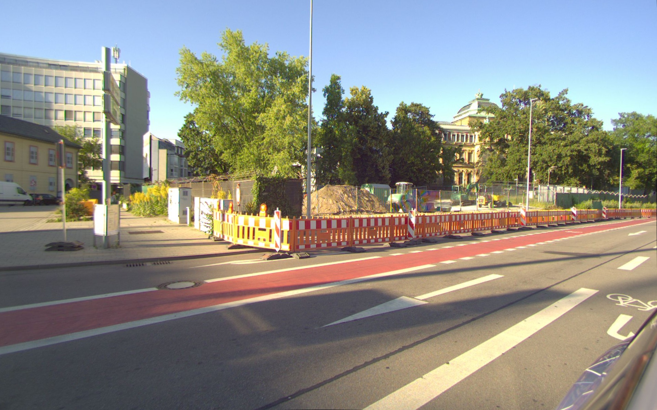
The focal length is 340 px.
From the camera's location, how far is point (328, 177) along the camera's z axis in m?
48.3

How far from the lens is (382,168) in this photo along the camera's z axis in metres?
50.0

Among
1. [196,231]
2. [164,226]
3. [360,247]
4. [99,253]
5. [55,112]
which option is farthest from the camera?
[55,112]

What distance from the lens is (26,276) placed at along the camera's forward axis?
6808 millimetres

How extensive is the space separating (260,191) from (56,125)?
202 feet

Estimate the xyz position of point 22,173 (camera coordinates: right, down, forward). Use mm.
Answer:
(-41981, -3733, 47195)

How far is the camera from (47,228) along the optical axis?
46.3ft

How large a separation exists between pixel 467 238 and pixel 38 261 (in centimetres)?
1429

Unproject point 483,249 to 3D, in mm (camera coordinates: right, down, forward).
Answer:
(5199, 1511, 11056)

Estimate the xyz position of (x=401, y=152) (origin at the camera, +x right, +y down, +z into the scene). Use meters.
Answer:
(12.08, -7.36, 53.08)

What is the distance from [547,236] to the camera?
15449 mm

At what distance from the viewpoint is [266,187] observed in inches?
621

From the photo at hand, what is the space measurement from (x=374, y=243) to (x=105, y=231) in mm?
8771

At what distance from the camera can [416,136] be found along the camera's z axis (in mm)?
51988

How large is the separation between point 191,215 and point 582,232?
2071 centimetres

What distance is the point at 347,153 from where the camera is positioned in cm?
4646

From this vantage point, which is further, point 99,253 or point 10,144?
point 10,144

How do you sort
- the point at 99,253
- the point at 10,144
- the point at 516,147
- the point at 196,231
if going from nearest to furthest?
the point at 99,253, the point at 196,231, the point at 10,144, the point at 516,147

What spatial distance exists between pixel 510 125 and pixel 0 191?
2994 inches

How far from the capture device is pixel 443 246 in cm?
1186

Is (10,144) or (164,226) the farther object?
(10,144)

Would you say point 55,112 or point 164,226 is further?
point 55,112

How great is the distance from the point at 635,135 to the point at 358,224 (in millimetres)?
89084
